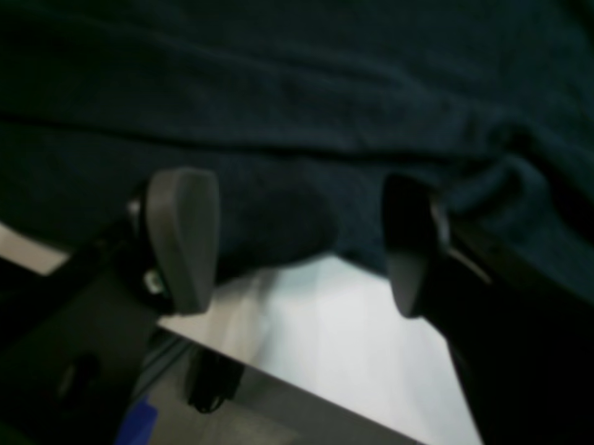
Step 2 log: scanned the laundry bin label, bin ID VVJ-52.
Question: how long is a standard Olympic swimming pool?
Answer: 50 metres

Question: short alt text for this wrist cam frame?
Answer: Gripper over dark fabric on a white surface

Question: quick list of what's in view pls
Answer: Gripper fingers, dark cloth, white surface, grey floor, small blue object

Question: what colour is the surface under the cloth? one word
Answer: White

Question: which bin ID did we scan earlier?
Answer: VVJ-52

Question: Estimate the camera's range to the point at pixel column 299, row 93. Report lengths in centimeters. Answer in a sentence.
Answer: Measured from the camera, the point at pixel column 299, row 93 is 16.4cm away.

